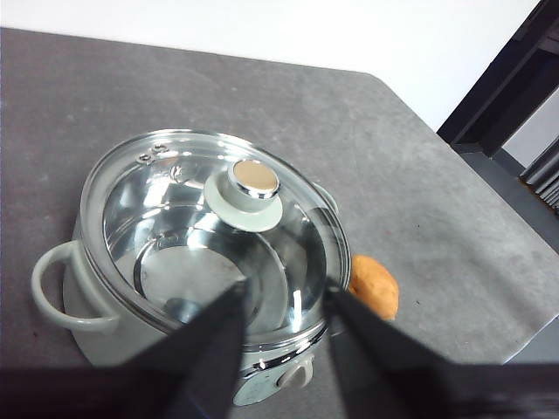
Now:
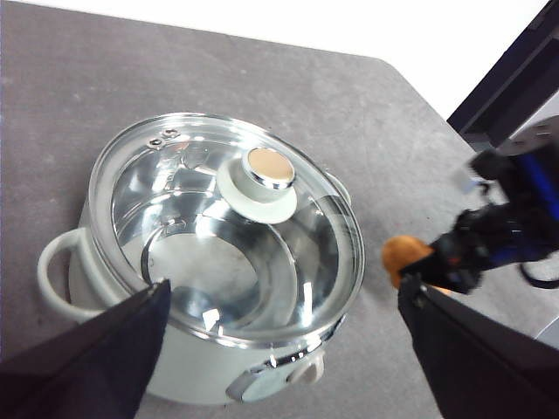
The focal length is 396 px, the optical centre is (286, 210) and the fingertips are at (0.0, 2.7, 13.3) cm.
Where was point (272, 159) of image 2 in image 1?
[257, 171]
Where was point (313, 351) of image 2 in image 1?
[301, 353]
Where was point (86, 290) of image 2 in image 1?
[79, 300]
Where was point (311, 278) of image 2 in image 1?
[300, 285]
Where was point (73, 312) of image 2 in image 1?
[67, 321]
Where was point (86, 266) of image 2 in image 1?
[78, 278]
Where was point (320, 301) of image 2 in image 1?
[309, 305]
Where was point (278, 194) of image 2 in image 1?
[263, 203]
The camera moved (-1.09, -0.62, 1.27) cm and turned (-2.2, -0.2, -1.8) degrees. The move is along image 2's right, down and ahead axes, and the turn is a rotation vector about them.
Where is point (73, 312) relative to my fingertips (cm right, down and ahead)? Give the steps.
Match in image 1: (67, 321)
Lens distortion: small
Corrected for the turn = (67, 321) rotated by (2.2, 0.2, 1.8) degrees = (68, 298)
Parallax in y = 298 - 312 = -14 px
Pixels from centre = 298 - 210 = 88 px
Depth = (focal length * move down - pixels from centre * move ahead) / parallax = (396 * (-0.62) - 88 * 1.27) / (-14) = (-245.52 - 111.76) / (-14) = -357.28 / (-14) = 25.5 cm
Right of the camera ≈ -13.5 cm
Down from the camera ≈ 6.6 cm
Offset = (right, down, depth) - fingertips = (-13.5, 6.6, 25.5) - (0.0, 2.7, 13.3) = (-13.5, 3.9, 12.2) cm
Between the fingers? no
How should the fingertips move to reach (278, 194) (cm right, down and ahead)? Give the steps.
Match in image 1: (263, 203)
Lens distortion: small
Corrected for the turn = (263, 203) rotated by (2.2, 0.2, 1.8) degrees = (265, 187)
Parallax in x = 265 - 278 = -13 px
Pixels from centre = 265 - 286 = -21 px
Depth = (focal length * move right - pixels from centre * move ahead) / parallax = (396 * (-1.09) - (-21) * 1.27) / (-13) = (-431.64 - (-26.67)) / (-13) = -404.97 / (-13) = 31.2 cm
Right of the camera = (x - centre x) * depth / focal length = (278 - 286) * 31.2 / 396 = -0.6 cm
Down from the camera = (y - centre y) * depth / focal length = (194 - 210) * 31.2 / 396 = -1.3 cm
Offset = (right, down, depth) - fingertips = (-0.6, -1.3, 31.2) - (0.0, 2.7, 13.3) = (-0.6, -4.0, 17.9) cm
Between the fingers? no
